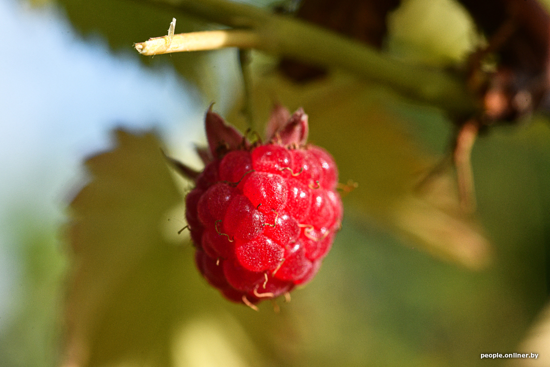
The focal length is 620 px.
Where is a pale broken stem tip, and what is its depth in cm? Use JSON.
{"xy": [198, 41], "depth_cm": 6.7}
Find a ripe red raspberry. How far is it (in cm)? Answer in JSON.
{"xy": [262, 208], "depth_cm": 7.1}
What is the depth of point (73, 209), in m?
0.100
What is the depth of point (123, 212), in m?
0.106
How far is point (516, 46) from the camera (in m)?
0.102
